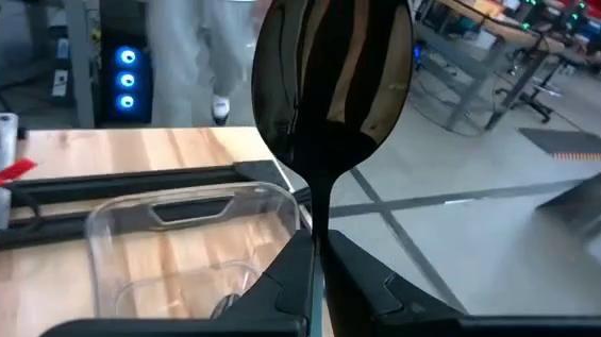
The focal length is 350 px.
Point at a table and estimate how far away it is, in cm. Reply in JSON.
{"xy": [182, 151], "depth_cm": 48.6}
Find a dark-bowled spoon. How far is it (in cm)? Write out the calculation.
Position in the image: (332, 73)
Edge pixels: (254, 117), (399, 117)
Size in the image = 399 - 254 = 145 px
Actual size ≈ 4.0 cm
Depth = focal length × actual size / size in the image = 350 × 4.0 / 145 = 9.7 cm
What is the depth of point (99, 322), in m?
0.04
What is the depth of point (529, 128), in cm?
352.3
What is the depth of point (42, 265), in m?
0.32
